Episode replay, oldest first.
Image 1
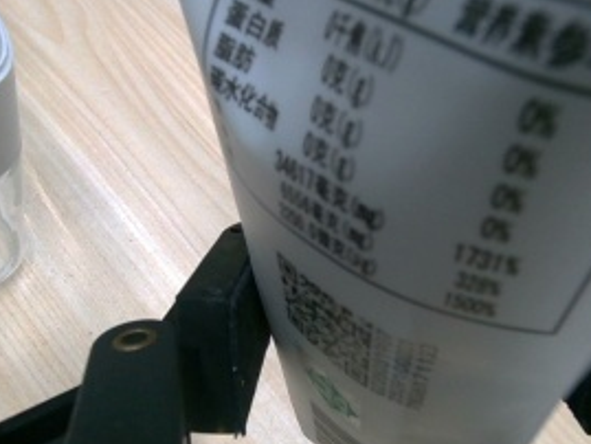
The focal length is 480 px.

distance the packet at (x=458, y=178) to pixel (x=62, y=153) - 23.8 centimeters.
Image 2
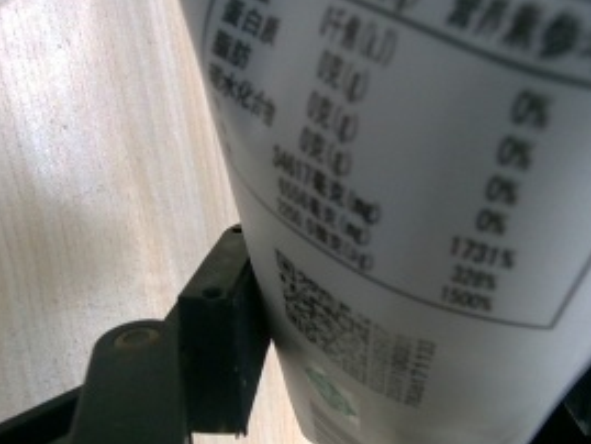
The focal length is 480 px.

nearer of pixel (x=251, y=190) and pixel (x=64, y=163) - Pixel (x=251, y=190).
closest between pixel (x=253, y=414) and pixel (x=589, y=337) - Pixel (x=589, y=337).
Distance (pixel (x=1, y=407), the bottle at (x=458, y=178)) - 15.1 centimeters.
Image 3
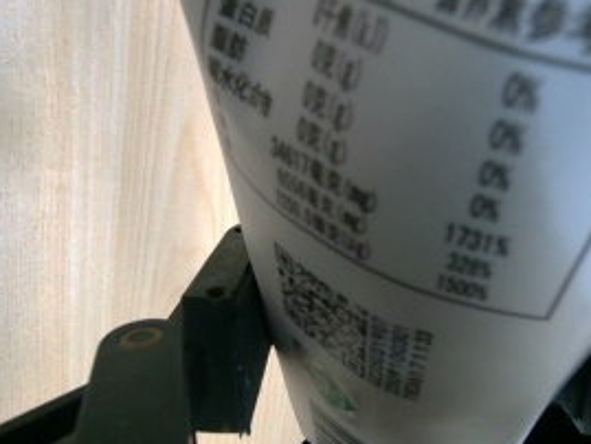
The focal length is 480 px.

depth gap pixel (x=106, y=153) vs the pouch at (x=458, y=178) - 13.7 centimeters.
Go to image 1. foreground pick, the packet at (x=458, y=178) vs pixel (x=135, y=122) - The packet at (x=458, y=178).
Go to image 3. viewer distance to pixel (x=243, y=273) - 8.3 centimeters.
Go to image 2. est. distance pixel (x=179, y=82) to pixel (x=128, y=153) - 3.7 centimeters.
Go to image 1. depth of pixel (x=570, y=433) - 26.0 centimeters.
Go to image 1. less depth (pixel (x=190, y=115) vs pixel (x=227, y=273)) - Pixel (x=227, y=273).
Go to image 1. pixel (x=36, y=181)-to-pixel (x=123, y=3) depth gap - 9.6 centimeters.
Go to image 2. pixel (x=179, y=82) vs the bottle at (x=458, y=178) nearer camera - The bottle at (x=458, y=178).
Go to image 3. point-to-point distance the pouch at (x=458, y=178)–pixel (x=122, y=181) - 16.8 centimeters.
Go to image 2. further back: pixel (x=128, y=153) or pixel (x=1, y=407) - Pixel (x=128, y=153).
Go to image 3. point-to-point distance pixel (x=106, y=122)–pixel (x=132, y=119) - 1.1 centimeters.
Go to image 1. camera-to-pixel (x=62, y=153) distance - 24.3 centimeters.
